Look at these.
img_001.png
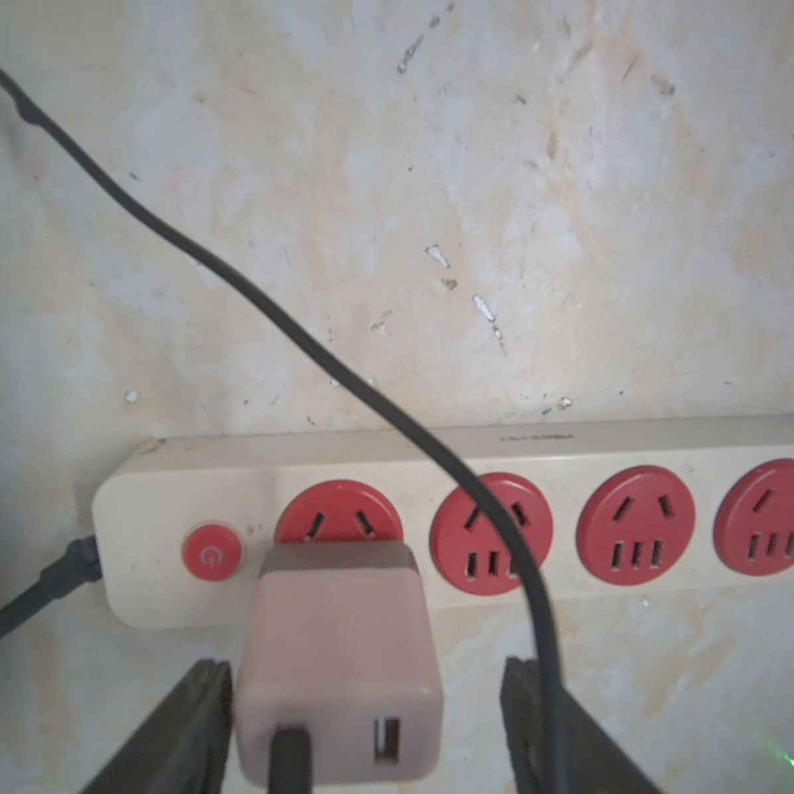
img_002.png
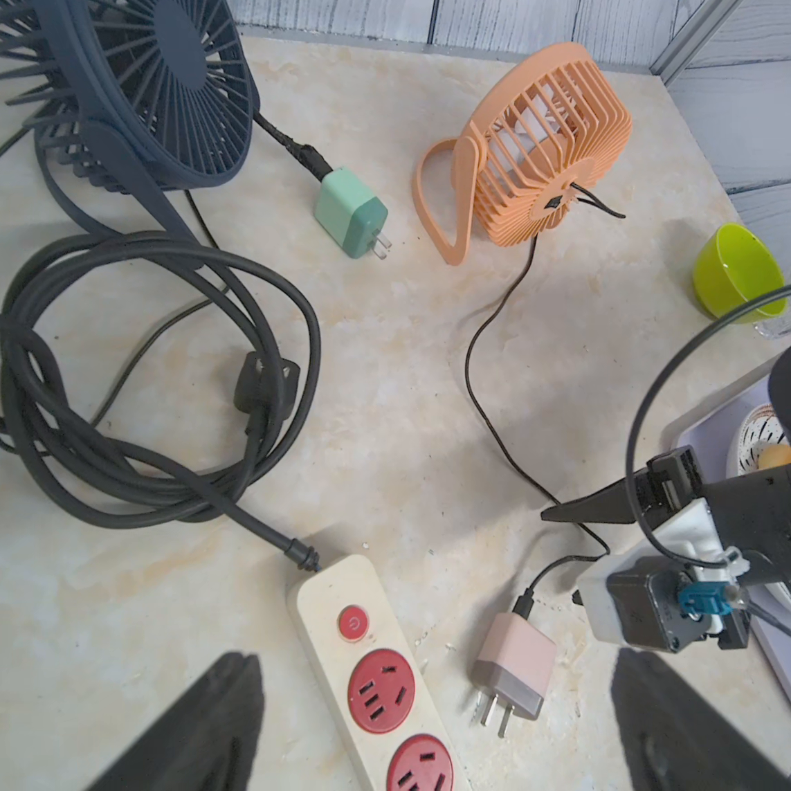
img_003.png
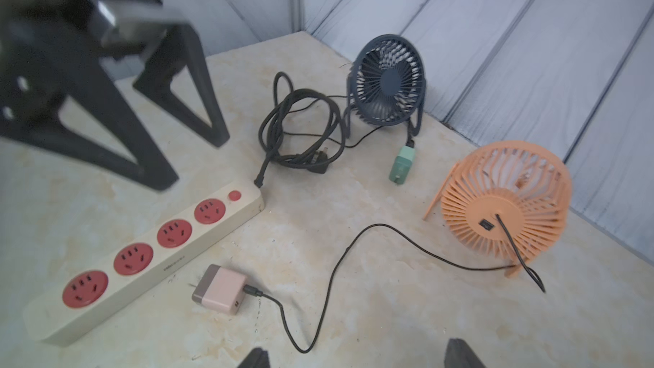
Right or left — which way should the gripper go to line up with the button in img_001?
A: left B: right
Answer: A
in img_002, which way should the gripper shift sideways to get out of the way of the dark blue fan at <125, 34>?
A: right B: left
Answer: A
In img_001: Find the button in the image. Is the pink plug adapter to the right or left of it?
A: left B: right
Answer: B
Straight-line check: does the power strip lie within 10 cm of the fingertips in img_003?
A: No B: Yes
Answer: A
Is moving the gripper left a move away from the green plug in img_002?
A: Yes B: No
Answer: B
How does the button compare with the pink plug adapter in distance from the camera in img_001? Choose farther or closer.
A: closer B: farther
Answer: B
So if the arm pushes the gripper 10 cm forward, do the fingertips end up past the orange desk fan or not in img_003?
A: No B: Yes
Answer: A
